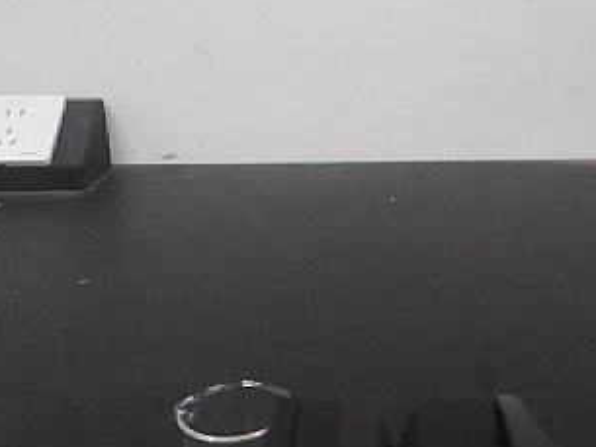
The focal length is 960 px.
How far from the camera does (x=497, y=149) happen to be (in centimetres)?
96.1

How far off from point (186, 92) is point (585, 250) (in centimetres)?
43.2

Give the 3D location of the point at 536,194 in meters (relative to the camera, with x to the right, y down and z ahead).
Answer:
(0.214, -0.026, 0.858)

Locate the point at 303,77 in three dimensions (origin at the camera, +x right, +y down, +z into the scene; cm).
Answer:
(0.6, -14.3, 94.7)

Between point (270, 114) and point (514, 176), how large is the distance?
0.812 ft

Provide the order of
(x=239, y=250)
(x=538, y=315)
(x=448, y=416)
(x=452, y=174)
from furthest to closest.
(x=452, y=174) > (x=239, y=250) > (x=538, y=315) > (x=448, y=416)

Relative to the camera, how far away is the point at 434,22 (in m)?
0.919

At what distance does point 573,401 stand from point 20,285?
0.390 meters

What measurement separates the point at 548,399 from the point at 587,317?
0.114 meters

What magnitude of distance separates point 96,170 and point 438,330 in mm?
450

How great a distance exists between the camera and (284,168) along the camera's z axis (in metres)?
0.956

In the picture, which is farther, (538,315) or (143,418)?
(538,315)

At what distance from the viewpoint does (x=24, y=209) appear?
86.4cm

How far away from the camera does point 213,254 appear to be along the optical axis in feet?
2.431

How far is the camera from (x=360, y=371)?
55.3 centimetres

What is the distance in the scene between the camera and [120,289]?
68.3 centimetres

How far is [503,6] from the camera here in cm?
91.0

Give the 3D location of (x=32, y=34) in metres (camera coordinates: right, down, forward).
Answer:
(-0.250, -0.180, 0.951)

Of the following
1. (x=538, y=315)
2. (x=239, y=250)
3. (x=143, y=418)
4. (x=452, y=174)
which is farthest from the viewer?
(x=452, y=174)

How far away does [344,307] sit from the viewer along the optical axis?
0.639m

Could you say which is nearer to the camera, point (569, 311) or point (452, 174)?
point (569, 311)

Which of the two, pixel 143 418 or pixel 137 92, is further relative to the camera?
pixel 137 92

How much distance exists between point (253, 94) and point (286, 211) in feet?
0.567
